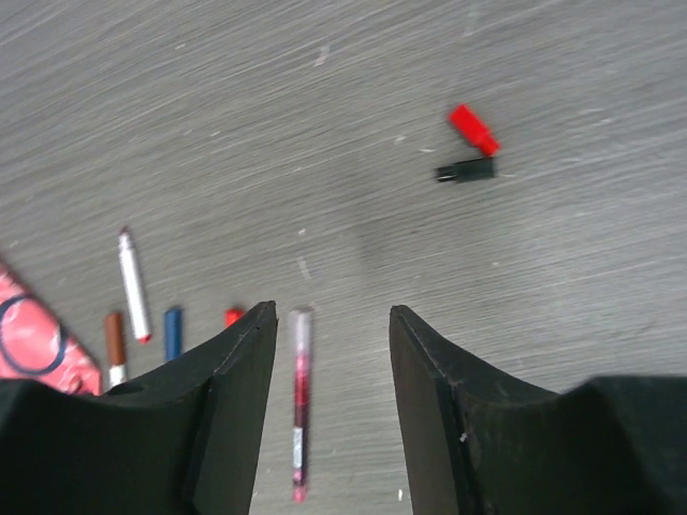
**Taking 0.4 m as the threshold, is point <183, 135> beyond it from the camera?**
nope

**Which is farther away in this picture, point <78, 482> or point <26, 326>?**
point <26, 326>

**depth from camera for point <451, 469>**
0.070 m

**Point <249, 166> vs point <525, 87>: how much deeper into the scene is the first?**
0.047 m

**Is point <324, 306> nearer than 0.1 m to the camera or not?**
nope

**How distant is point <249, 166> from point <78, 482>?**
0.261 m

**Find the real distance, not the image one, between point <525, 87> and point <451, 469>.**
0.235 m

